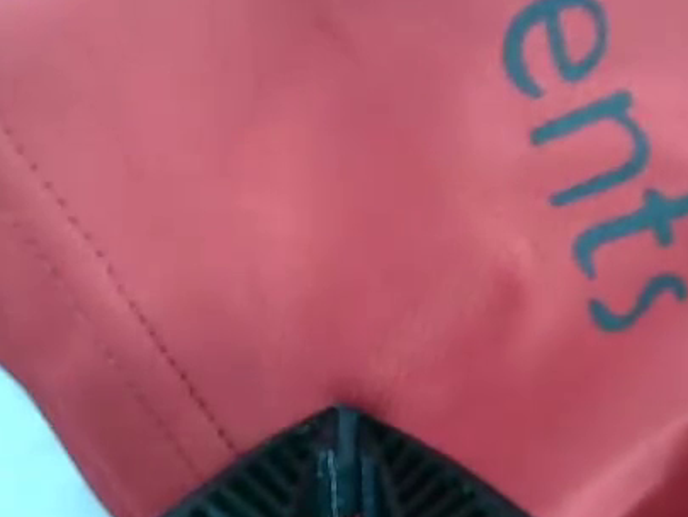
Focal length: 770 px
Quick one: depth of the spot at pixel 140,165?
Answer: around 115 mm
For this image, determine the depth of the spot at pixel 676,77.
Answer: around 118 mm
Please determine how far apart the spot at pixel 676,77 and the spot at pixel 21,189 are.
Answer: around 99 mm
distance camera the spot at pixel 143,407
Answer: around 121 mm
How far is the spot at pixel 143,407 from the spot at pixel 140,165?
Answer: around 37 mm
Tell me the distance from the viewpoint to the spot at pixel 389,500.
Answer: around 101 mm
Depth of the spot at pixel 21,189 from the viewer?
Answer: around 115 mm
